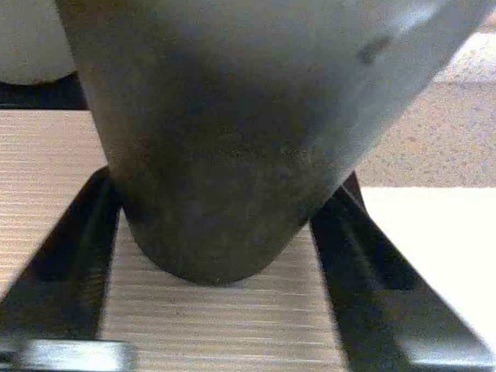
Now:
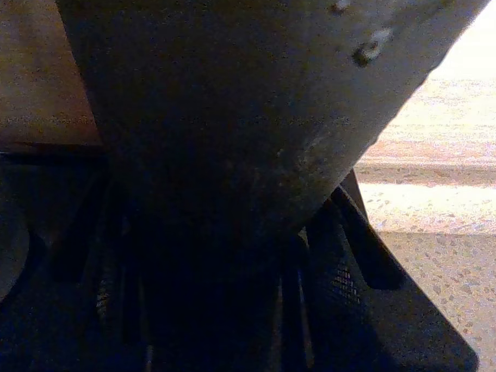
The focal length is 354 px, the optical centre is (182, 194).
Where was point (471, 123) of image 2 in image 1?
out of view
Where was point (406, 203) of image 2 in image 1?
hidden
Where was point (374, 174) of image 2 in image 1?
hidden
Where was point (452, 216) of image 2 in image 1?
hidden
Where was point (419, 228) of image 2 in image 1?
hidden
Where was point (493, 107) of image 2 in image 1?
out of view
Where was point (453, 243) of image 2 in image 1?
hidden
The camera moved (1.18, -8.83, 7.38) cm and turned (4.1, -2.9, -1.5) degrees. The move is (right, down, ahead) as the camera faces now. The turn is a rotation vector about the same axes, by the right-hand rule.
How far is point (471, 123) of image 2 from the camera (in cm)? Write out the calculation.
In image 1: out of view, so can't triangulate
Depth by eye ≈ 16.8 cm
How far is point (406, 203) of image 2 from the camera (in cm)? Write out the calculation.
In image 1: hidden, so can't triangulate
Depth by eye ≈ 19.1 cm
